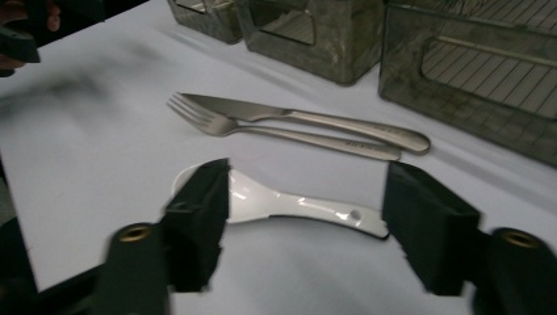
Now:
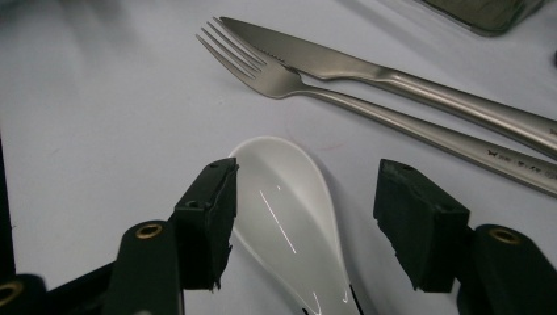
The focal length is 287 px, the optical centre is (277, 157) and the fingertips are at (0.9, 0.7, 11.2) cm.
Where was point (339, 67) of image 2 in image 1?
[260, 112]
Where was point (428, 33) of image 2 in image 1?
[313, 88]
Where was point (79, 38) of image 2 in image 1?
[75, 116]
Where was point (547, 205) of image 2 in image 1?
[381, 166]
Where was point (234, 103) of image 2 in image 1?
[194, 143]
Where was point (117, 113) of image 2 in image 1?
[108, 161]
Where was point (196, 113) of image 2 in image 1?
[168, 152]
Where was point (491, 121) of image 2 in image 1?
[346, 128]
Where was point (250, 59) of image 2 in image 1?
[203, 115]
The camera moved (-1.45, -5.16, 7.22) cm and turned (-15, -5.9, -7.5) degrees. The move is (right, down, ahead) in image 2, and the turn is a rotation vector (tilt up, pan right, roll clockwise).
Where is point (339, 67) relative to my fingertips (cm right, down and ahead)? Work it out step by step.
Same point in image 1: (260, 112)
Lens distortion: small
Without the rotation = (260, 112) rotated by (15, 5.9, 7.5) degrees = (301, 30)
Parallax in x = 301 − 339 = -38 px
Pixels from centre = 301 − 277 = 24 px
Depth = (focal length × move right − pixels from centre × move ahead) ÷ parallax = (287 × (-1.45) − 24 × 7.22) ÷ (-38) = (-416.15 − 173.28) ÷ (-38) = -589.43 ÷ (-38) = 15.5 cm
Right of the camera = (x − centre x) × depth ÷ focal length = (339 − 277) × 15.5 ÷ 287 = 3.3 cm
Down from the camera = (y − centre y) × depth ÷ focal length = (67 − 157) × 15.5 ÷ 287 = -4.9 cm
From the fingertips = (right, down, depth) − fingertips = (3.3, -4.9, 15.5) − (0.9, 0.7, 11.2) = (2.4, -5.6, 4.3) cm
Is that point where the fingertips would close? no
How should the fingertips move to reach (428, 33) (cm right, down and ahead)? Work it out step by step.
Same point in image 1: (313, 88)
Lens distortion: small
Without the rotation = (313, 88) rotated by (15, 5.9, 7.5) degrees = (364, 7)
Parallax in x = 364 − 428 = -64 px
Pixels from centre = 364 − 277 = 87 px
Depth = (focal length × move right − pixels from centre × move ahead) ÷ parallax = (287 × (-1.45) − 87 × 7.22) ÷ (-64) = (-416.15 − 628.14) ÷ (-64) = -1044.29 ÷ (-64) = 16.3 cm
Right of the camera = (x − centre x) × depth ÷ focal length = (428 − 277) × 16.3 ÷ 287 = 8.6 cm
Down from the camera = (y − centre y) × depth ÷ focal length = (33 − 157) × 16.3 ÷ 287 = -7.0 cm
From the fingertips = (right, down, depth) − fingertips = (8.6, -7.0, 16.3) − (0.9, 0.7, 11.2) = (7.7, -7.7, 5.1) cm
Is that point where the fingertips would close? no
